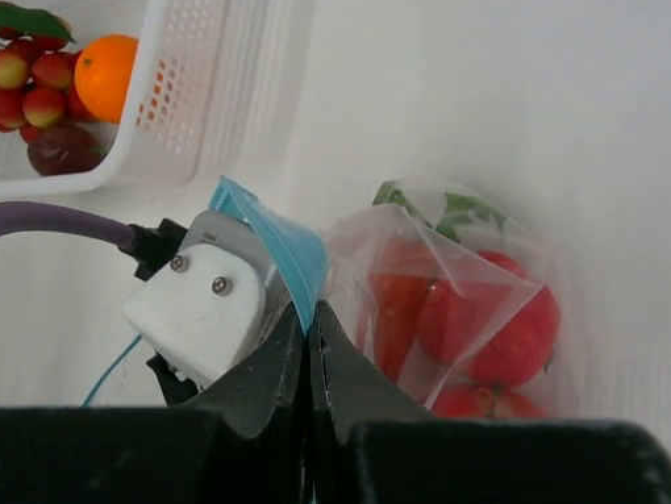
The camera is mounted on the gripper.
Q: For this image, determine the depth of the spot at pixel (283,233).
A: ~14 cm
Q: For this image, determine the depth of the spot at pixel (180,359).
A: ~15 cm
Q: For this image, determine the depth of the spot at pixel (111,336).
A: ~45 cm
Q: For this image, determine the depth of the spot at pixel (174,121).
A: ~40 cm
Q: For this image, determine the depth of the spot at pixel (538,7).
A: ~32 cm
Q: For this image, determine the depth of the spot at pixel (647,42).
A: ~29 cm
